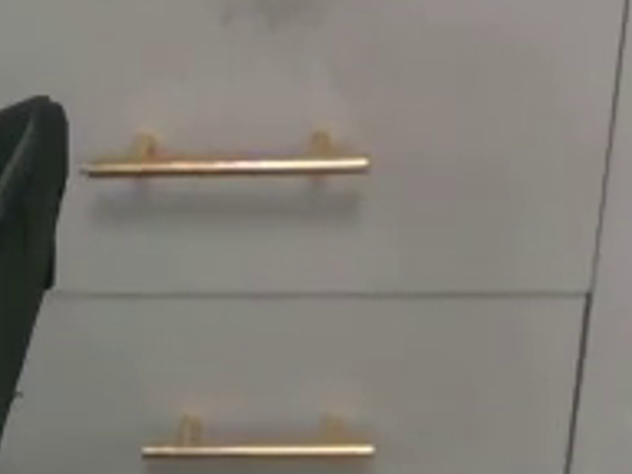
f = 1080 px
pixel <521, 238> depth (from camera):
63.0 centimeters
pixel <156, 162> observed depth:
58.6 centimeters
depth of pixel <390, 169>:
60.3 centimeters
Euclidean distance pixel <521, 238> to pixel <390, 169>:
9.2 centimeters
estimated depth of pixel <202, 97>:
57.9 centimeters
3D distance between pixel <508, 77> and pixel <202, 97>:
16.3 centimeters
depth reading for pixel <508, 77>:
56.4 centimeters
